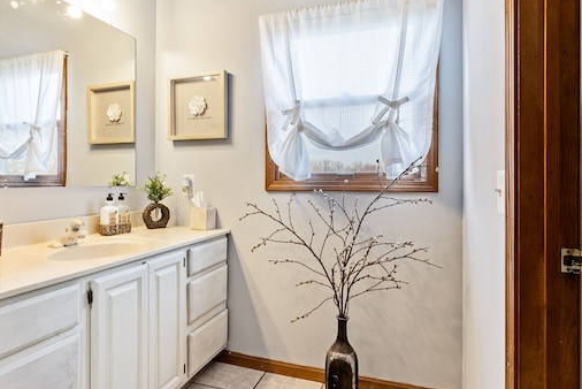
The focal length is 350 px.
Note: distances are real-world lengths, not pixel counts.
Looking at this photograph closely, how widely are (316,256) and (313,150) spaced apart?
61 cm

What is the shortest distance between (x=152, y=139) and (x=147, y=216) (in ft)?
1.86

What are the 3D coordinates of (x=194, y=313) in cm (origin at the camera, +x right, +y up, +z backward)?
(-52, -64, -186)

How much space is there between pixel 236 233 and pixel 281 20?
1.30 meters

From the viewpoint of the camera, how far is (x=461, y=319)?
1865mm

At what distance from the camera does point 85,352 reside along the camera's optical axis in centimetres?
123

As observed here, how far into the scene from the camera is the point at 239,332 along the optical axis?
2.21 metres

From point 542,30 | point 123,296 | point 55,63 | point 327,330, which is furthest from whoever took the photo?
point 327,330

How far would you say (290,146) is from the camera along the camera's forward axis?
195cm

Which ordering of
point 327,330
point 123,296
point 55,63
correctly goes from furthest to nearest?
point 327,330 → point 55,63 → point 123,296

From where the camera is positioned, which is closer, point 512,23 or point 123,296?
point 512,23

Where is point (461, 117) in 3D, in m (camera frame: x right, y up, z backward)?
(0.87, 0.40, -1.82)

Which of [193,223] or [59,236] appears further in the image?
[193,223]

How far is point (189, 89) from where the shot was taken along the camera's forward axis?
7.33 ft

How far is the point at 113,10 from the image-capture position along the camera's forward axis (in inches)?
78.4

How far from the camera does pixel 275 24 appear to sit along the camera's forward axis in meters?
1.96

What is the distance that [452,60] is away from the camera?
5.98ft

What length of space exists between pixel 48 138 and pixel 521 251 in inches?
78.2

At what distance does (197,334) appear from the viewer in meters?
1.88

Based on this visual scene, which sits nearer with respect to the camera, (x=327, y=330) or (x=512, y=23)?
(x=512, y=23)

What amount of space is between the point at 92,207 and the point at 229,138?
91 cm

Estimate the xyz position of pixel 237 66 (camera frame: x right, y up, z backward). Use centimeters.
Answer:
(-35, 82, -215)

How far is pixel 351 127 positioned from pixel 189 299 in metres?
1.27
